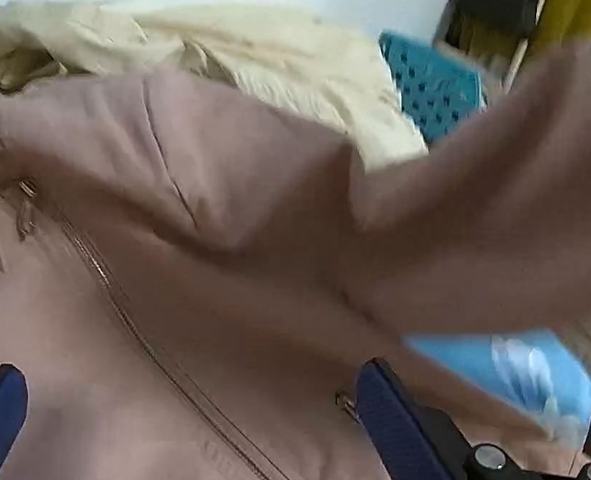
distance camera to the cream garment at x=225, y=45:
35.2 cm
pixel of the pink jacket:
x=158, y=326
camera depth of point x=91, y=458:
15.3 cm
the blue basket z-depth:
78.5 cm
